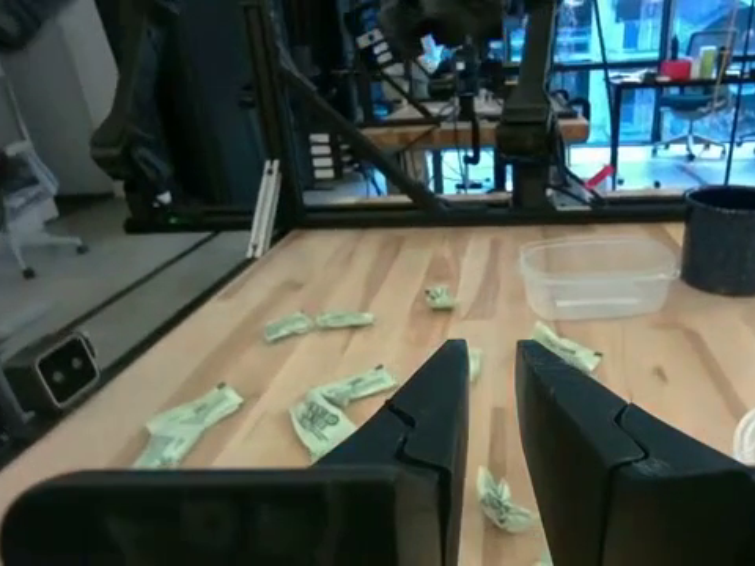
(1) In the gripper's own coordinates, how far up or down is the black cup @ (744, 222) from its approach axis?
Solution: 6 centimetres down.
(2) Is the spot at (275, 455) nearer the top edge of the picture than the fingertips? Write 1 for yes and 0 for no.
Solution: 0.
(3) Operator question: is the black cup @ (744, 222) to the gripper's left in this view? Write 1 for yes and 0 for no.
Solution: 0
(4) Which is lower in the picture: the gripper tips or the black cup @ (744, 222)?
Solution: The gripper tips.
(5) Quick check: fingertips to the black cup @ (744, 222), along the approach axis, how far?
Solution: Approx. 36 centimetres.
